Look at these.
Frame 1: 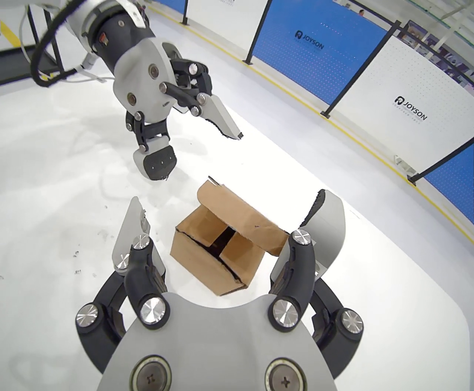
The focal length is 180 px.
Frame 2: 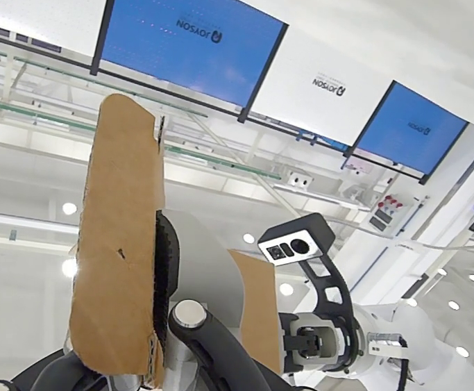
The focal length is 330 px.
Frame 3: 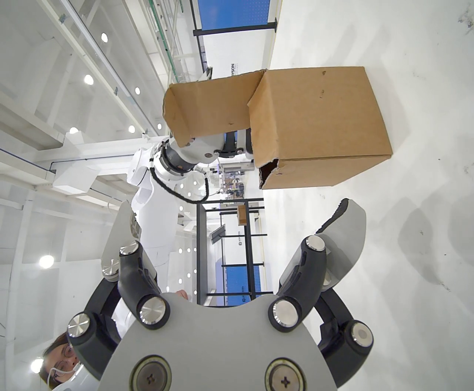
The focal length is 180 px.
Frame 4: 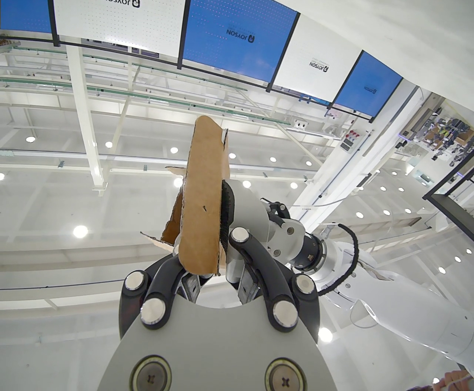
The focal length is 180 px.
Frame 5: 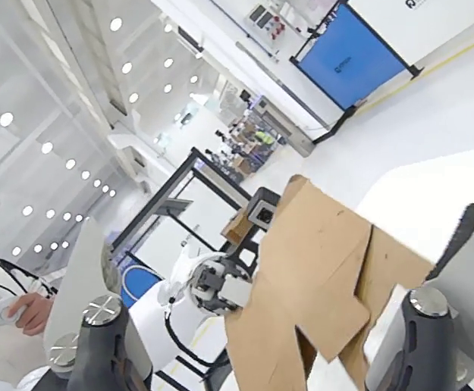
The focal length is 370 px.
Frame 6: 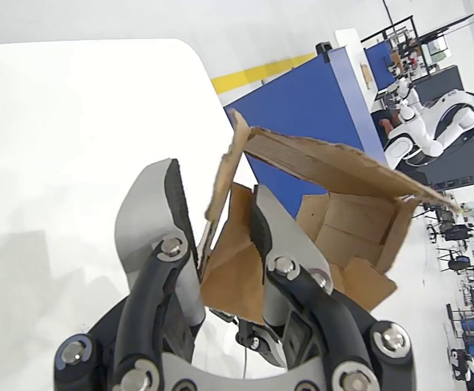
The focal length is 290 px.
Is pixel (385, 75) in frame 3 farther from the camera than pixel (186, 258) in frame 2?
yes

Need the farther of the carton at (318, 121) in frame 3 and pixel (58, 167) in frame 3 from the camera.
pixel (58, 167) in frame 3

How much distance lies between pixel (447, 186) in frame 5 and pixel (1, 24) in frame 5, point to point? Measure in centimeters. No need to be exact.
474 centimeters

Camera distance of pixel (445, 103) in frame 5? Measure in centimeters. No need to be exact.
252 centimeters

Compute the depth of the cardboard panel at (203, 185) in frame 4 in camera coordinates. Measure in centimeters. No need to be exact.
9 centimeters

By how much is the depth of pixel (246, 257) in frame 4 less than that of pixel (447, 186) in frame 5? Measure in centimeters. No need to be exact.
44 centimeters

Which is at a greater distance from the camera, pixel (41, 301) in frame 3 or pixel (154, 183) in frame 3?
pixel (41, 301) in frame 3

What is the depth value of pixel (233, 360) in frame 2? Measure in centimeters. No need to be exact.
8 centimeters

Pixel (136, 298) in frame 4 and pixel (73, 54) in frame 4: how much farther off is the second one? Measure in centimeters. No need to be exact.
190 centimeters

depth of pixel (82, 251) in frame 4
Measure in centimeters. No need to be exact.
301 centimeters

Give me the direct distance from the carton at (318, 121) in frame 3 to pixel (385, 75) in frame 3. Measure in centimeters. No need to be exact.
6 centimeters

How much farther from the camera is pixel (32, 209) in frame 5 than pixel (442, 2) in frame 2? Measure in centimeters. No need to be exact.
588 centimeters

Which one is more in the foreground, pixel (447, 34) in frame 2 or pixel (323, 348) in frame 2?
pixel (447, 34) in frame 2

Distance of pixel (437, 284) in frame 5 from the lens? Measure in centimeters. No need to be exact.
8 centimeters

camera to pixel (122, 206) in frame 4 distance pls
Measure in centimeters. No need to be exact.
353 centimeters

